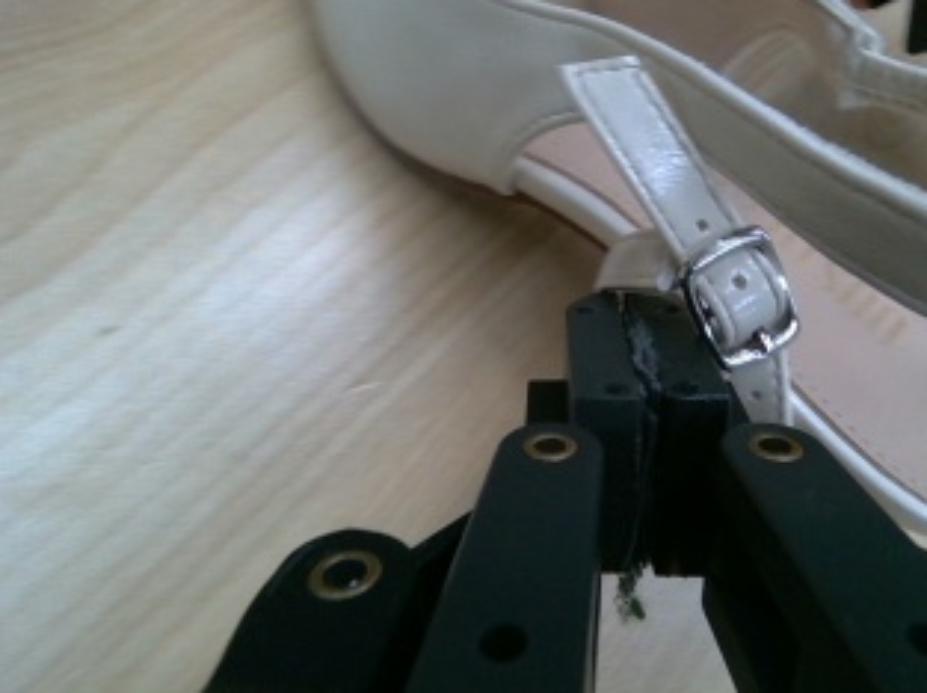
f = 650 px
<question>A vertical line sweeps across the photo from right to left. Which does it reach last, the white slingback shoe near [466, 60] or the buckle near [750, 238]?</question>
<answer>the white slingback shoe</answer>
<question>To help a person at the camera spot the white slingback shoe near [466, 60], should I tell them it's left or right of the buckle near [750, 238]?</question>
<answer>left</answer>
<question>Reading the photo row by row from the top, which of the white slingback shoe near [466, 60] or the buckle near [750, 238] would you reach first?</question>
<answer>the white slingback shoe</answer>
